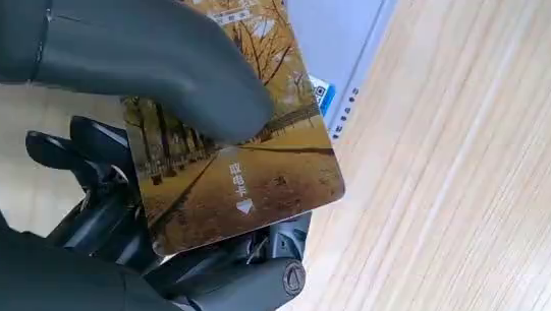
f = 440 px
* **the spot at pixel (33,208) distance from viewpoint:** 18.0 cm
* **the spot at pixel (546,143) range from camera:** 23.8 cm
* **the spot at pixel (500,302) observed depth:** 26.8 cm
* **the spot at pixel (326,2) depth:** 17.0 cm
* **the spot at pixel (339,55) camera distance:** 18.0 cm
* **estimated depth of the spot at pixel (410,309):** 24.6 cm
* **Distance (the spot at pixel (546,143), the spot at pixel (33,208)):** 25.4 cm
